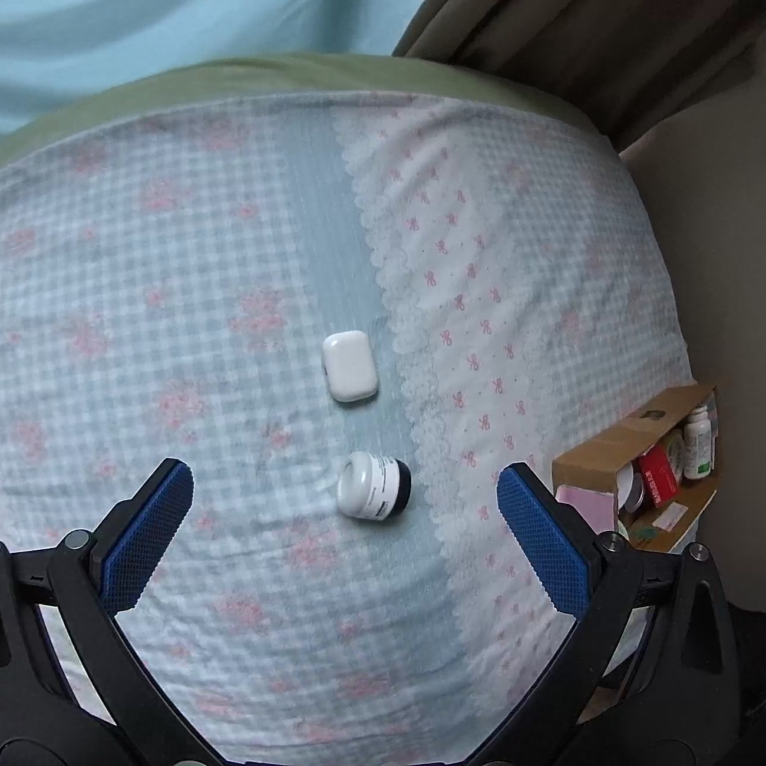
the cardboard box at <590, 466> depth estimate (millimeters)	298
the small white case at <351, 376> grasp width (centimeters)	4.3
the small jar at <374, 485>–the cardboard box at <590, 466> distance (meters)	0.228
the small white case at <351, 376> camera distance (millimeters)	306
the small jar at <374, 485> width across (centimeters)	5.8
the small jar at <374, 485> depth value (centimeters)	26.6
